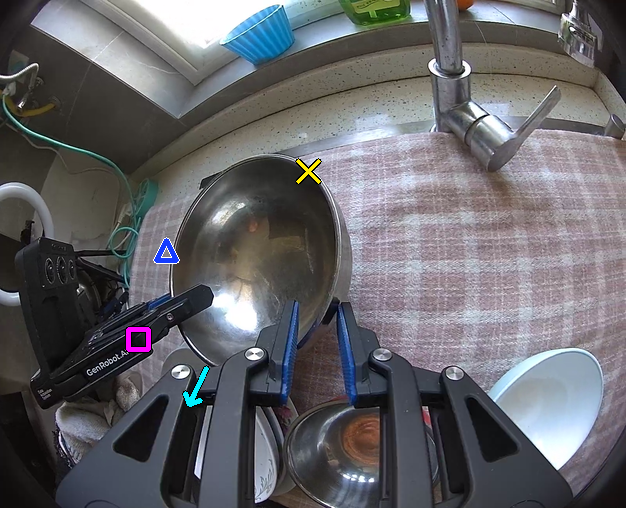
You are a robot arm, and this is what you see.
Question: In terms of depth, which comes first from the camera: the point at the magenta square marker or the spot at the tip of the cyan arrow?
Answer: the spot at the tip of the cyan arrow

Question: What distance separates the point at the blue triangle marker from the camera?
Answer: 13.6 in

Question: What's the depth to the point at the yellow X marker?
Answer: 5.5 in

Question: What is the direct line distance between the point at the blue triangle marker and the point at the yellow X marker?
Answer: 12.7 in

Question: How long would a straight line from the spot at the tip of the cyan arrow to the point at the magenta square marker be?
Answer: 3.2 in

